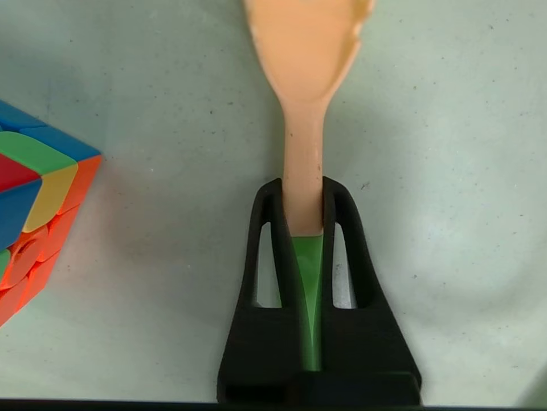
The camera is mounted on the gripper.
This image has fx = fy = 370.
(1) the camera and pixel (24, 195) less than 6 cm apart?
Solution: No.
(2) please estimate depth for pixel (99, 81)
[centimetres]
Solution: Approximately 12.2 cm.
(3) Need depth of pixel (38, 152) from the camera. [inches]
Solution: Approximately 3.8 in.
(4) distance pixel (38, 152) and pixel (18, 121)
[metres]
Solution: Approximately 0.021 m.
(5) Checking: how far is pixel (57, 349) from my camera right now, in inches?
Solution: Approximately 5.5 in.
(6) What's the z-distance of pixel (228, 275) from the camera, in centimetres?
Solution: Approximately 14.1 cm.
